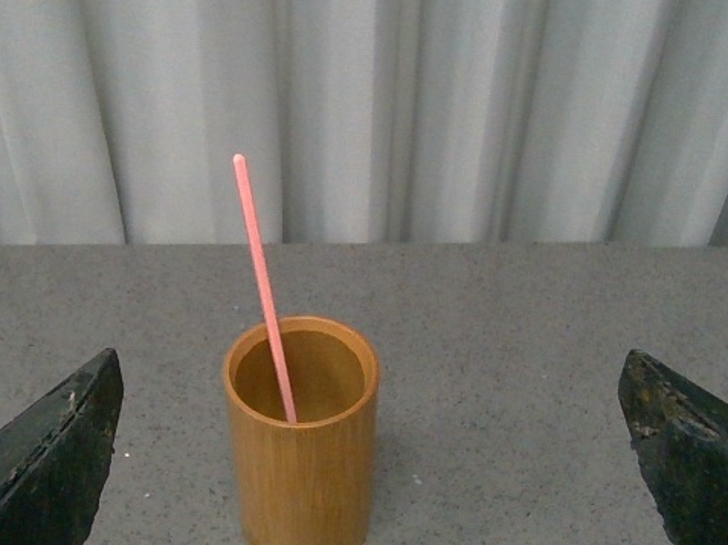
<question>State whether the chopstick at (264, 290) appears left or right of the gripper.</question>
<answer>left</answer>
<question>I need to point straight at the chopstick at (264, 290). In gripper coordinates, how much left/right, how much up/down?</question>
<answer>3.3 centimeters to the left, 12.7 centimeters down</answer>
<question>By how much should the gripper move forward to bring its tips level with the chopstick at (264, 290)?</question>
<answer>approx. 19.7 centimeters</answer>
